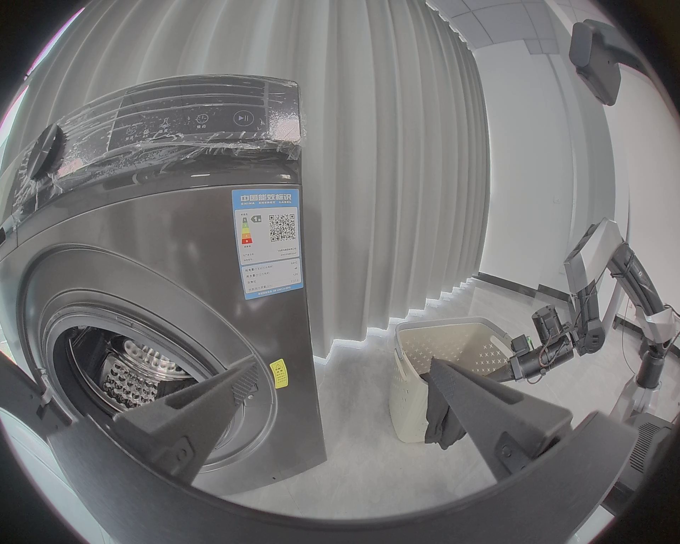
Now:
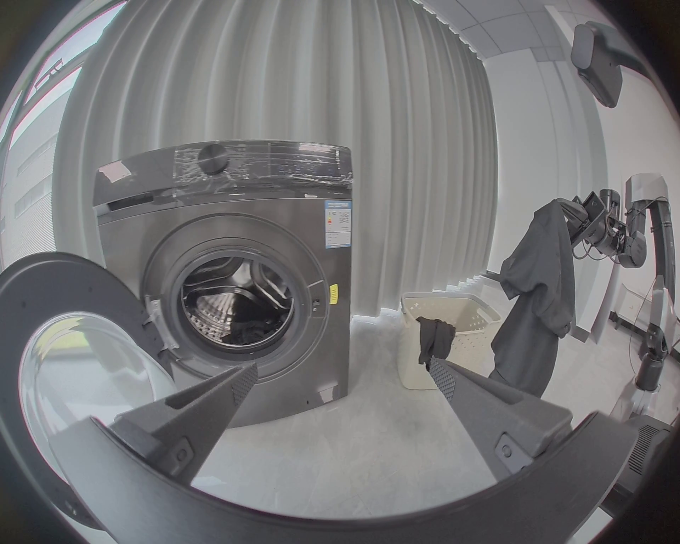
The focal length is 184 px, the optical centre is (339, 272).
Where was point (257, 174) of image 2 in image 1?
[88, 156]
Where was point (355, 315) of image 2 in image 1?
[336, 339]
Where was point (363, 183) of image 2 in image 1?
[339, 174]
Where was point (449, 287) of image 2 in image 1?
[442, 294]
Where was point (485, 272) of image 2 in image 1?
[477, 274]
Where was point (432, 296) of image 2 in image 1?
[433, 321]
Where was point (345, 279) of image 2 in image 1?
[300, 347]
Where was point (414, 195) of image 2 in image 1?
[404, 190]
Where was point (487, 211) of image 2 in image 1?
[479, 209]
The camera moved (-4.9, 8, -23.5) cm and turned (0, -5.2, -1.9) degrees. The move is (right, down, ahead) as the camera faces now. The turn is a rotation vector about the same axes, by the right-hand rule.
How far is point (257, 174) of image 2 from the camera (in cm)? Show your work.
In image 1: (88, 156)
Lens distortion: too large to triangulate
Estimated depth ≈ 30.6 cm
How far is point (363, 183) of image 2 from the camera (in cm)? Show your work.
In image 1: (339, 174)
Lens distortion: too large to triangulate
Estimated depth ≈ 93.6 cm
